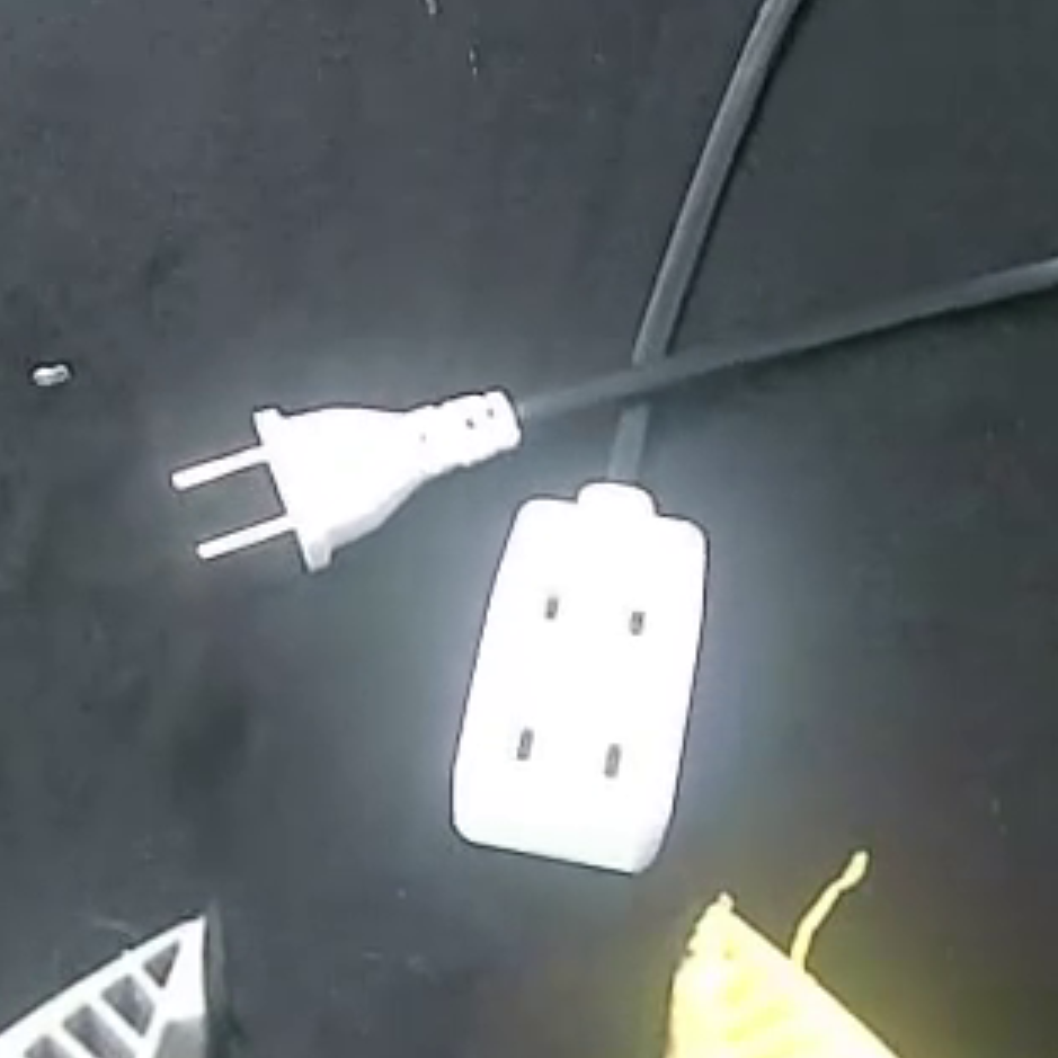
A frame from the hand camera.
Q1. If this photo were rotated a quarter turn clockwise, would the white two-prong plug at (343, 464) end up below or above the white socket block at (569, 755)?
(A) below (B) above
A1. B

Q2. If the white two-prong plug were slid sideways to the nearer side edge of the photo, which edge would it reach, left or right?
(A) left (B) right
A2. A

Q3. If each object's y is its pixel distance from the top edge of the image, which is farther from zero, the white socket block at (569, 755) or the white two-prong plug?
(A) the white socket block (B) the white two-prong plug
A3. A

